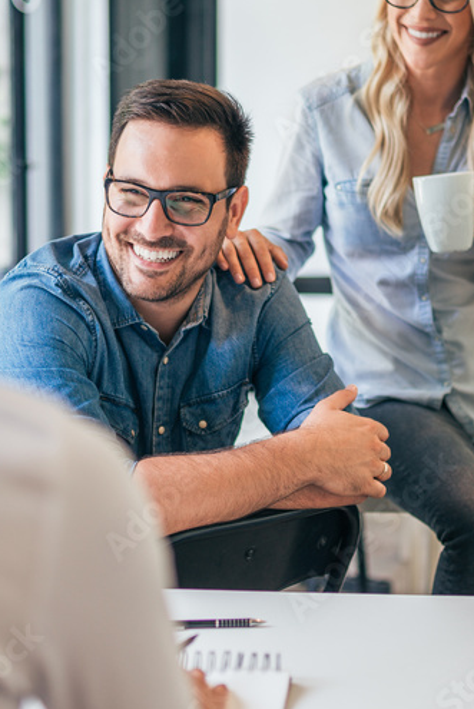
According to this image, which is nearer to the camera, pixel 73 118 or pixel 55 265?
pixel 55 265

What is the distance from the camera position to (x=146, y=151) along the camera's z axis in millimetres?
1580

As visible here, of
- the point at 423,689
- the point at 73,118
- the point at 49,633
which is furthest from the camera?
the point at 73,118

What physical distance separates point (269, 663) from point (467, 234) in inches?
33.2

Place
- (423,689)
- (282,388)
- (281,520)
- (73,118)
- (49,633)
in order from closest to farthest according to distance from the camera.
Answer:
(49,633) < (423,689) < (281,520) < (282,388) < (73,118)

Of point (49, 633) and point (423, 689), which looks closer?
point (49, 633)

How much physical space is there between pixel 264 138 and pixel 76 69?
0.86 meters

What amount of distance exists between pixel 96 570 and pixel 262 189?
4.45 metres

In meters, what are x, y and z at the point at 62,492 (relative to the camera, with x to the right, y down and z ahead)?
(-0.08, 0.06, 0.55)

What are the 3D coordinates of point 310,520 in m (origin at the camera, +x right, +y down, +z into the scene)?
(0.09, 0.20, 1.43)

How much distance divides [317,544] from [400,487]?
36 centimetres

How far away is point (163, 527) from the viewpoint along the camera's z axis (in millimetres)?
1379

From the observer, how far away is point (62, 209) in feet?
16.3

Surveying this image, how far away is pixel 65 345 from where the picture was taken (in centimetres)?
152

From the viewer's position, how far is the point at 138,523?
584 millimetres

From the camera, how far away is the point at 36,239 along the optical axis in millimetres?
4751

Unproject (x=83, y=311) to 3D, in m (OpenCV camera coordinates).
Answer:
(-0.21, -0.06, 1.56)

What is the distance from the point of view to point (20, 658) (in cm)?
57

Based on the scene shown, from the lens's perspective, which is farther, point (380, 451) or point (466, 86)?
point (466, 86)

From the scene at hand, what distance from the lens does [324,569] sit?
1.50 metres

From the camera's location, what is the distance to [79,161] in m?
5.01

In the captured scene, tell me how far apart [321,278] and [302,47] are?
6.72 feet

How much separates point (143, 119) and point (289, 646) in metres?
0.80
